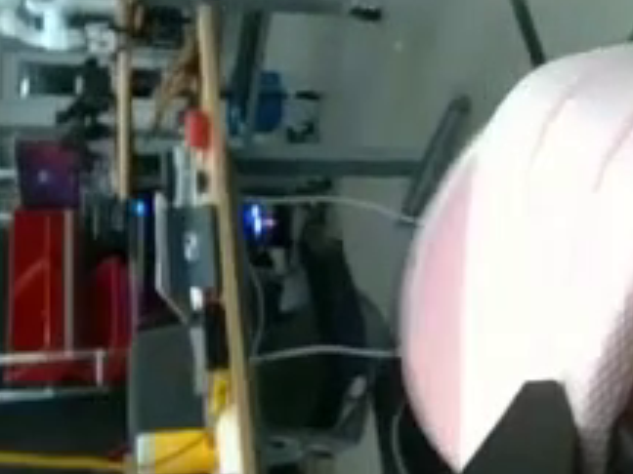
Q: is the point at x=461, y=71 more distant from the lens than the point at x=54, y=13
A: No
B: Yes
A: A
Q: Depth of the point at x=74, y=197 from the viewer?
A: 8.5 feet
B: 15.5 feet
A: B
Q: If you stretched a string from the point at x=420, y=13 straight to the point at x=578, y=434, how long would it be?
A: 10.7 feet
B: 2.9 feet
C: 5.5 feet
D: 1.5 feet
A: A
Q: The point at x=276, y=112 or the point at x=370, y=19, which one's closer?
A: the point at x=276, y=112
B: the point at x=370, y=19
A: B
